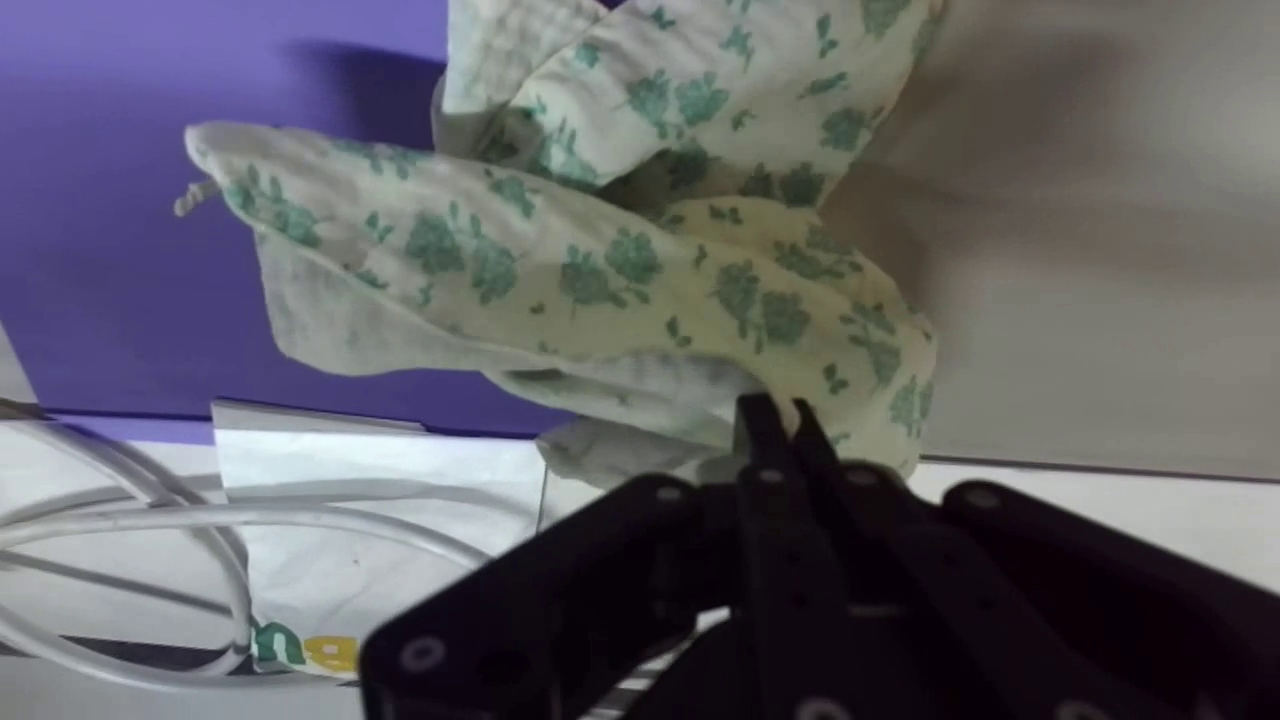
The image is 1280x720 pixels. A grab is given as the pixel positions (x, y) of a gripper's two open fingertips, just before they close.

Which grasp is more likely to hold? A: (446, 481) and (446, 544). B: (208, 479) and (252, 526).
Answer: B

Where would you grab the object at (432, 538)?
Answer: [[263, 476], [282, 533]]

